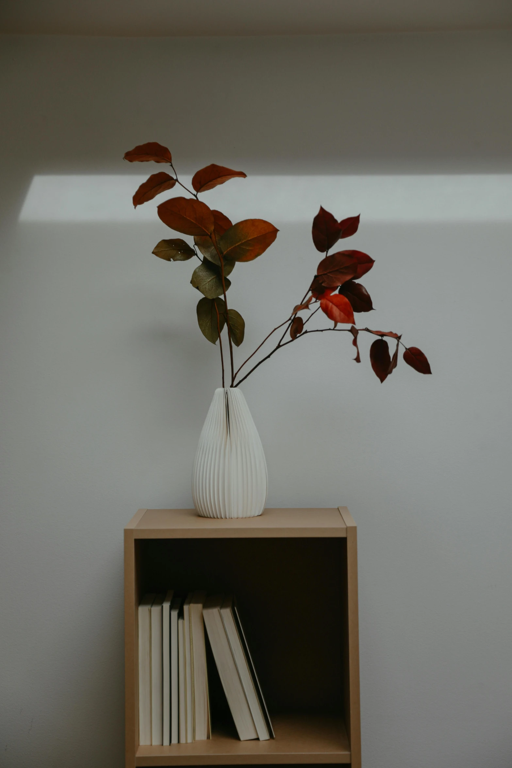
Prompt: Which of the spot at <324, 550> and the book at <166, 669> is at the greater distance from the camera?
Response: spot at <324, 550>

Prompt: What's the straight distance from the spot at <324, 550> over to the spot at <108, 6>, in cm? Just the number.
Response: 92.8

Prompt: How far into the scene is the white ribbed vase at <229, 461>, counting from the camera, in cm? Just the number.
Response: 97.4

